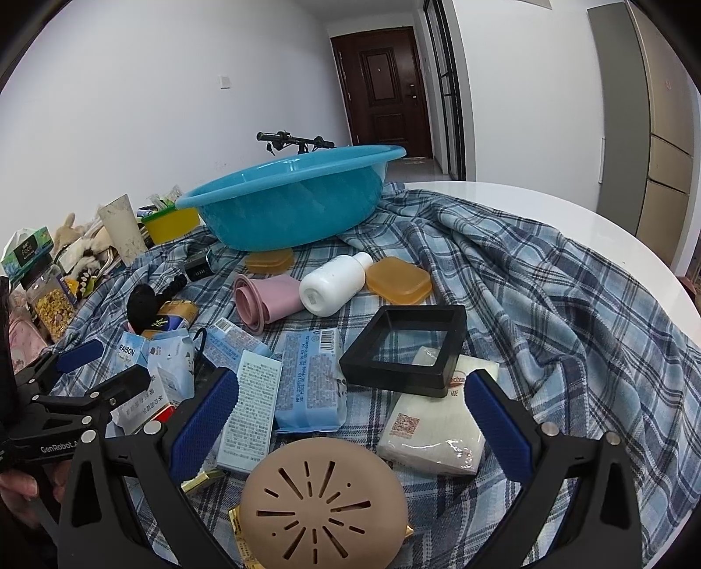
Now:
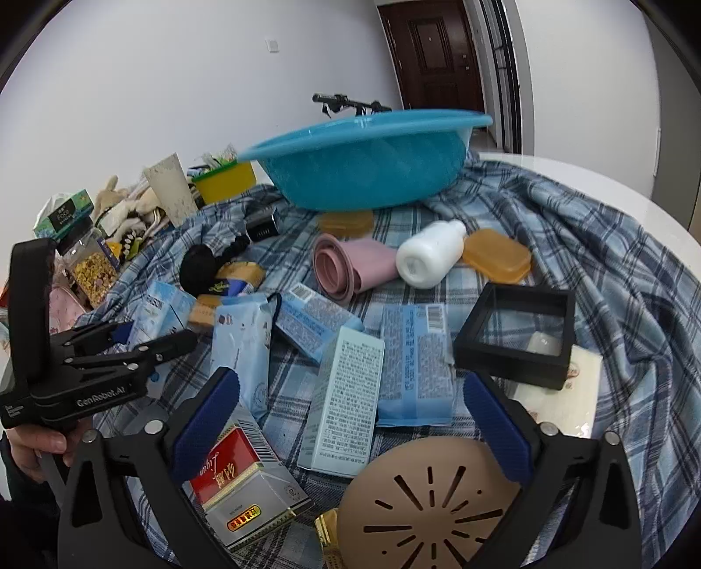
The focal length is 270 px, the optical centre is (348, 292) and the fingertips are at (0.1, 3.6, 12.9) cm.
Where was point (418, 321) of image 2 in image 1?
[312, 344]
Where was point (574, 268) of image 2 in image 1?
[474, 283]
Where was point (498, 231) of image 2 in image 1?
[402, 257]
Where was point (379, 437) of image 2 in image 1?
[284, 444]
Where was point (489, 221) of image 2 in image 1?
[396, 249]
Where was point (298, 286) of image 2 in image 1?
[221, 319]
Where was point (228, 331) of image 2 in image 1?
[157, 361]
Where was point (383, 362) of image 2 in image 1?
[280, 379]
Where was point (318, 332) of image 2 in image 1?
[233, 358]
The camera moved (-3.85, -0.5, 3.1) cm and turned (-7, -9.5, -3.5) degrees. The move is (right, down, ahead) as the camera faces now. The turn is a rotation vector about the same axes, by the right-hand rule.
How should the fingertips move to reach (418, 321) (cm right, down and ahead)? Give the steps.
In image 1: (312, 344)
Lens distortion: small
With the camera's turn undone = (312, 344) rotated by (7, 9.5, 3.5) degrees = (355, 309)
Parallax in x = 355 − 418 = -63 px
Pixels from centre = 355 − 348 = 7 px
Depth = (focal length × move right − pixels from centre × move ahead) ÷ parallax = (270 × (-3.85) − 7 × 3.1) ÷ (-63) = (-1039.5 − 21.7) ÷ (-63) = -1061.2 ÷ (-63) = 16.8 cm
Right of the camera = (x − centre x) × depth ÷ focal length = (418 − 348) × 16.8 ÷ 270 = 4.4 cm
Down from the camera = (y − centre y) × depth ÷ focal length = (321 − 292) × 16.8 ÷ 270 = 1.8 cm
From the fingertips = (right, down, depth) − fingertips = (4.4, 1.8, 16.8) − (0.1, 3.6, 12.9) = (4.3, -1.8, 3.9) cm
Is that point where the fingertips would close? no
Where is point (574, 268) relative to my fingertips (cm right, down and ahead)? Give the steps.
In image 1: (474, 283)
Lens distortion: too large to triangulate
Estimated depth ≈ 16.0 cm
Right of the camera ≈ 18.1 cm
Down from the camera ≈ -2.0 cm
From the fingertips = (right, down, depth) − fingertips = (18.1, -2.0, 16.0) − (0.1, 3.6, 12.9) = (18.0, -5.6, 3.1) cm
Is that point where the fingertips would close? no
